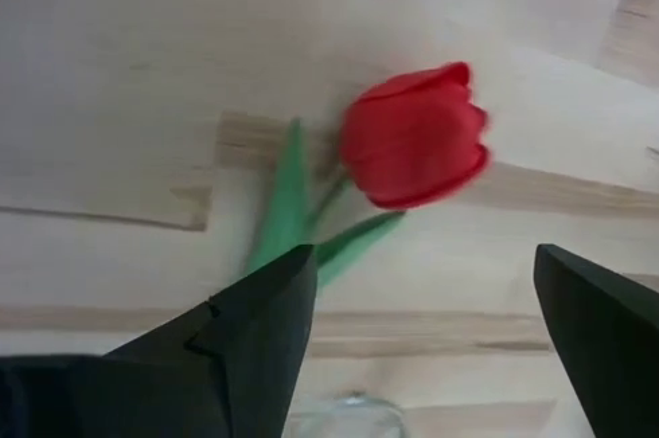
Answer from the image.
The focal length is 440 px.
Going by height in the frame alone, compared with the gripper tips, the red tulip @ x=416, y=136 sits higher.
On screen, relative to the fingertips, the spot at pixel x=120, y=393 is lower.
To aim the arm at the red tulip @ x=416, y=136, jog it 0.00 m left and 0.03 m up.
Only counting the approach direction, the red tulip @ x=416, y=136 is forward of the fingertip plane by 0.03 m.
